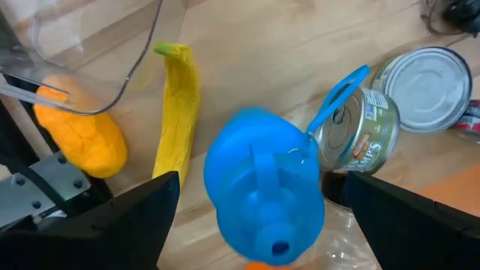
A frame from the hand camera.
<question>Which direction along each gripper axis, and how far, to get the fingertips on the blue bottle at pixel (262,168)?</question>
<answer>left by 2 mm, up by 11 mm and back by 11 mm</answer>
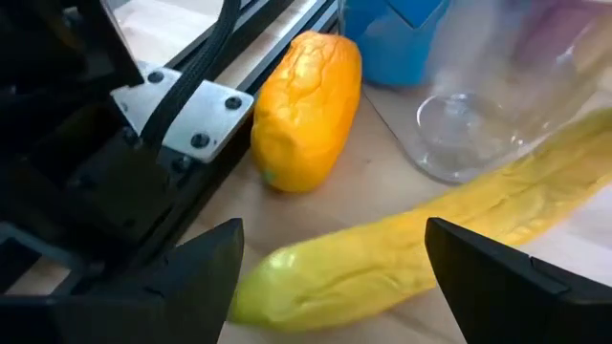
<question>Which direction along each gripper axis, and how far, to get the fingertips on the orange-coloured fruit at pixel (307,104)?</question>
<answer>left by 11 mm, up by 38 mm and forward by 44 mm</answer>
